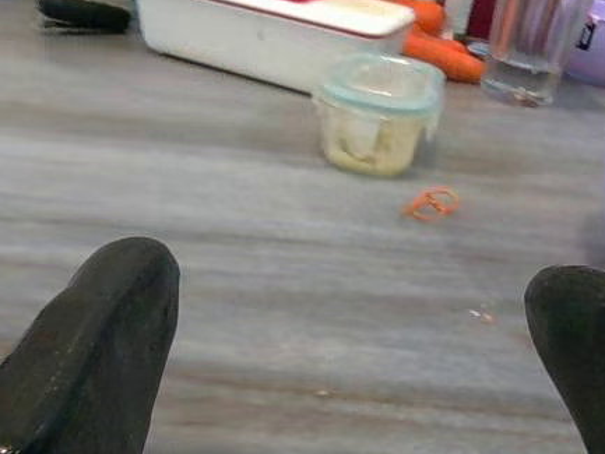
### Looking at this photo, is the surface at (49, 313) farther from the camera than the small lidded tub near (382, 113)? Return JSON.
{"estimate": false}

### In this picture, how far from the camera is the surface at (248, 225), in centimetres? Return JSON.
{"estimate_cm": 24.6}

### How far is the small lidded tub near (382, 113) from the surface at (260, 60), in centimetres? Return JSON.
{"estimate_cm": 15.7}

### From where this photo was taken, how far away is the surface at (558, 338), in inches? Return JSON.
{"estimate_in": 3.7}

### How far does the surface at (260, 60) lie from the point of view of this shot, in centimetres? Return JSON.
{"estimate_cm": 41.2}

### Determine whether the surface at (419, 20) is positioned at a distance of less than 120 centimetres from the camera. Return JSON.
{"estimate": true}

